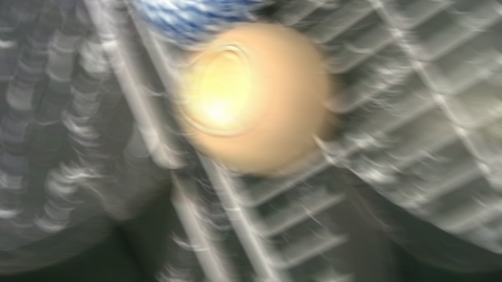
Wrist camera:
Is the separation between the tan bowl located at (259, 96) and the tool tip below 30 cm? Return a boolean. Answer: true
